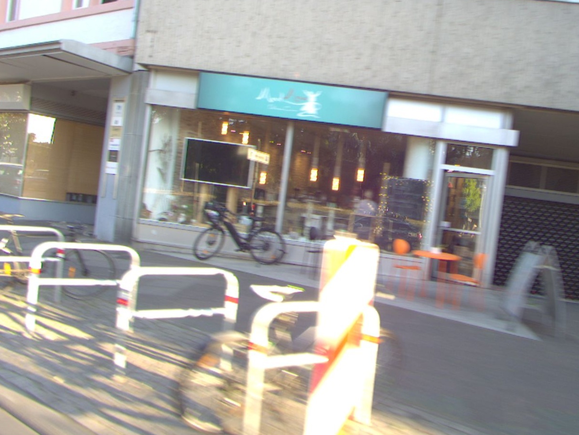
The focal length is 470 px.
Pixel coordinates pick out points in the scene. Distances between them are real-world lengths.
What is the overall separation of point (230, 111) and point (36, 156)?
22.6 ft

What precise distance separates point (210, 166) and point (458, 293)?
5.54m

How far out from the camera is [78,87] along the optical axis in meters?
12.8

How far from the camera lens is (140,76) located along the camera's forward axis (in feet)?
34.7

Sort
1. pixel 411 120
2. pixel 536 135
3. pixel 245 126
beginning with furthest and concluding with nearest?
pixel 245 126
pixel 536 135
pixel 411 120

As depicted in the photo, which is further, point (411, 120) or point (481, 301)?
point (411, 120)

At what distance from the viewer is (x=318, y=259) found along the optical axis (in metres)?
9.44

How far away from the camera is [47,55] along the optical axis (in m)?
10.0

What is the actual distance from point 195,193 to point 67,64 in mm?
3534

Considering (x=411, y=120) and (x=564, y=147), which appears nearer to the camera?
(x=411, y=120)

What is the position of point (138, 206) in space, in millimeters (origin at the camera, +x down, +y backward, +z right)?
(-210, -10306, -3058)

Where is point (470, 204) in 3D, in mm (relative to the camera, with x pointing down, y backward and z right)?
(-244, -9050, 3628)

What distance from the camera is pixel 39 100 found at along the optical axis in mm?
13539

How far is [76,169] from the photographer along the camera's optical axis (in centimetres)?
1428

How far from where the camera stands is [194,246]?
10.1 m

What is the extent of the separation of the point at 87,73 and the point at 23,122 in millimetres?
3867

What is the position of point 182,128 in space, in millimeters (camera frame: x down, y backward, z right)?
(-1875, -10844, -2299)

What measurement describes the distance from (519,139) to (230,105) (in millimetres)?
6425

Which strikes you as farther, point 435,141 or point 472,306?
point 435,141

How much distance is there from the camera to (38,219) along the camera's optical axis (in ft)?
45.2

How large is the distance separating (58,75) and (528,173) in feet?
40.1

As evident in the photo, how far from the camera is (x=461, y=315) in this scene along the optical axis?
6.54 m

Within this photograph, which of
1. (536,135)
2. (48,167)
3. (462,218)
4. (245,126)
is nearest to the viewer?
(536,135)
